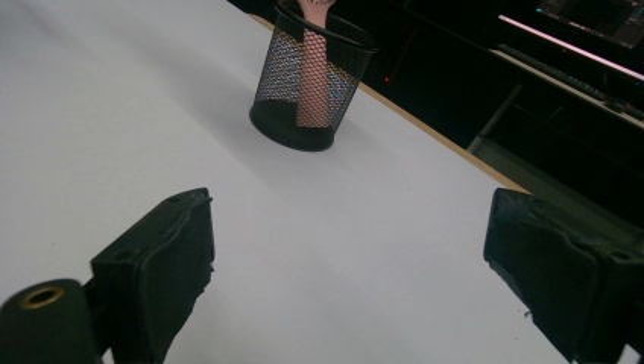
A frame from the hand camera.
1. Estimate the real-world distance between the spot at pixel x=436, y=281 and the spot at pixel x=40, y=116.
About 0.274 m
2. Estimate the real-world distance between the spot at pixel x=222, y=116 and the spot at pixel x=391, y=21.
About 1.653 m
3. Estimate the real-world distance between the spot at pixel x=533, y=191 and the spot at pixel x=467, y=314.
About 1.556 m
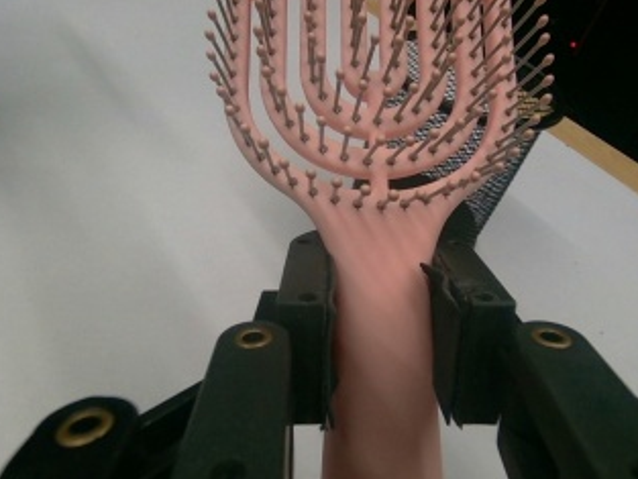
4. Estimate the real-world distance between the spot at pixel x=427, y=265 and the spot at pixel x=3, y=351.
About 0.177 m
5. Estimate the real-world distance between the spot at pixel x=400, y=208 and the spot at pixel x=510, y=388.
About 0.040 m
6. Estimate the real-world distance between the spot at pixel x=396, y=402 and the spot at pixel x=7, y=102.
About 0.314 m
